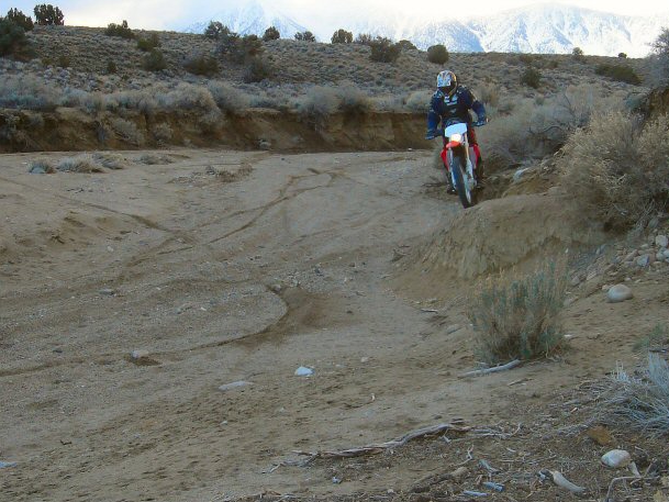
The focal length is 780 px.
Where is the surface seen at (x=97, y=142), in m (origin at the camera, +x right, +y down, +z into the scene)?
(-6.63, -3.04, 21.55)

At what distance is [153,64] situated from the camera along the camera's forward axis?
37.4 meters

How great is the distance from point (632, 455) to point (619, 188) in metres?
4.97

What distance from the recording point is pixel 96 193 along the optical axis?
48.0ft

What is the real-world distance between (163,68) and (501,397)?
115ft

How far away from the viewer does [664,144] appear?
8.30 m

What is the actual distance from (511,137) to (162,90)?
16.6 meters

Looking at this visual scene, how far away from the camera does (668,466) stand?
3.70 metres

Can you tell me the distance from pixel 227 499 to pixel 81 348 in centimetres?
426

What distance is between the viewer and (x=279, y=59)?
143ft

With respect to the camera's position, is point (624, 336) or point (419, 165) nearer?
point (624, 336)

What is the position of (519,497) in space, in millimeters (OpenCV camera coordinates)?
(845, 1129, 3645)

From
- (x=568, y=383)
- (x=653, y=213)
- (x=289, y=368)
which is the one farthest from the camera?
(x=653, y=213)

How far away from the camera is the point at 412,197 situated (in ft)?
49.9

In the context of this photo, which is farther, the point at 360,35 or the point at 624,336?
the point at 360,35

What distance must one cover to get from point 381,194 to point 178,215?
415 centimetres

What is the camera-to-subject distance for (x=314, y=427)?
16.9ft

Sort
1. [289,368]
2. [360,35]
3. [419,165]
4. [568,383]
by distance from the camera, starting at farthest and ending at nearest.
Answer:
1. [360,35]
2. [419,165]
3. [289,368]
4. [568,383]

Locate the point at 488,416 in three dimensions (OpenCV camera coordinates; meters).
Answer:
(0.91, 0.98, 4.70)

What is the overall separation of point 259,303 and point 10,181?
7955mm

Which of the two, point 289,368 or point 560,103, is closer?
point 289,368

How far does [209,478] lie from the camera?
4.46 meters

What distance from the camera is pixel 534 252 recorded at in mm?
8937
